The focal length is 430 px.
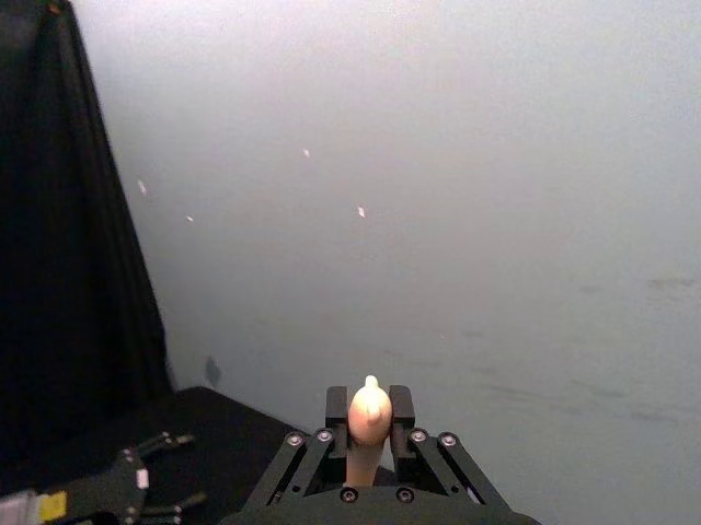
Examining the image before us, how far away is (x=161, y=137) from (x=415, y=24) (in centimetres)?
58.1

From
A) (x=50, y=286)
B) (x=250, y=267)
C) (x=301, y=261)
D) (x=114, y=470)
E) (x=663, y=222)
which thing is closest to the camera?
(x=663, y=222)

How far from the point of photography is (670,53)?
11.75 inches

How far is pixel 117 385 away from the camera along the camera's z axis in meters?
1.009

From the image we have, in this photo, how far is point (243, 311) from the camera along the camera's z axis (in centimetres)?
77.1

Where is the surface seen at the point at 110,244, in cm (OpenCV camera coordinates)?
(-53.8, -4.2, 96.9)

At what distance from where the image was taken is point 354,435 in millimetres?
147

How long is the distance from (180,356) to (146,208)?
35.0 centimetres

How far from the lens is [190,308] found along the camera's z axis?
915 mm

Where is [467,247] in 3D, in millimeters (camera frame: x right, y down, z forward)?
(122, -16, 442)

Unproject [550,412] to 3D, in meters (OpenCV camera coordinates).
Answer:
(0.200, 0.148, 0.422)

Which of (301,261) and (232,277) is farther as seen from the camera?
(232,277)

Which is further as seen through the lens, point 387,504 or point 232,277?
point 232,277

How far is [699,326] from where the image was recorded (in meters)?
0.324

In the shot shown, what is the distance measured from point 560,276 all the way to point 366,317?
25.2 cm

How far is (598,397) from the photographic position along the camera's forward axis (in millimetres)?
388

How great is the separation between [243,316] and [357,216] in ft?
1.147

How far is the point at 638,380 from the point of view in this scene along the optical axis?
0.362 meters

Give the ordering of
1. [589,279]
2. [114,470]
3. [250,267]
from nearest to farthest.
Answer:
1. [589,279]
2. [114,470]
3. [250,267]

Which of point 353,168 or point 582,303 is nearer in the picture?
point 582,303

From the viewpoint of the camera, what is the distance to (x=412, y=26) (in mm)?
427

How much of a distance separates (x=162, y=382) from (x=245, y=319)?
438 millimetres

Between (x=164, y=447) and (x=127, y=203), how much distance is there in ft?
2.293
